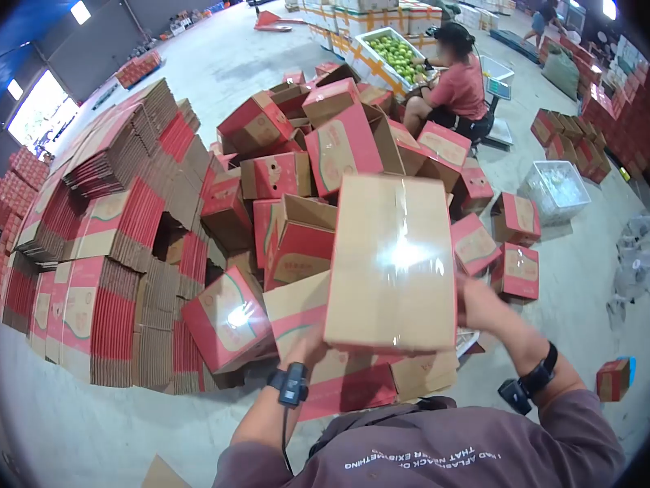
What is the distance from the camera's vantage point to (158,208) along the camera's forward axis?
72.1cm

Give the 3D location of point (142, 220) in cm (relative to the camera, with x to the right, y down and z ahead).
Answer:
(-58.8, -7.8, 64.8)

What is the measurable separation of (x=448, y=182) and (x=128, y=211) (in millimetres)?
1383

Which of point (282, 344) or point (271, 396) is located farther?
point (282, 344)

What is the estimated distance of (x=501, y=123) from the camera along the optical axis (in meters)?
1.722

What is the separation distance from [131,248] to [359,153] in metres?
0.794

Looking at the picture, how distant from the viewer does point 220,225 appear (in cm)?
107.5

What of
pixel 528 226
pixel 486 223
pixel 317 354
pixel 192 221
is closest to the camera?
pixel 317 354

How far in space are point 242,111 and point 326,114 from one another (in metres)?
0.458

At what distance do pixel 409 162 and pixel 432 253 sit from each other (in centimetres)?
83.2

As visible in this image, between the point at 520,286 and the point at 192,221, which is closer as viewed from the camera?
the point at 192,221

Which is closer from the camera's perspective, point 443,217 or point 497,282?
point 443,217

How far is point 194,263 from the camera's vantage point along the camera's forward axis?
37.40 inches

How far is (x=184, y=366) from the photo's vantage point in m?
0.742

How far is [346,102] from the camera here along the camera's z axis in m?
1.146

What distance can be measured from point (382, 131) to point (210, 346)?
0.996m

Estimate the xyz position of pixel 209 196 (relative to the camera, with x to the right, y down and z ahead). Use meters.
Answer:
(-0.530, -0.222, 1.052)

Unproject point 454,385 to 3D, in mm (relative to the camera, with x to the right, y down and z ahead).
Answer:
(332, 355, 496)

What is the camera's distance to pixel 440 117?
137.7cm

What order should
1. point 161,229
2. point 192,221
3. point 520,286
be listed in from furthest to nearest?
point 520,286 → point 192,221 → point 161,229

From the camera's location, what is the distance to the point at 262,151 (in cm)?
118.4

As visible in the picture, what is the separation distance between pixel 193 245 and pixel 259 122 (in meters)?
0.635

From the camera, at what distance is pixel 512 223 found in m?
1.169
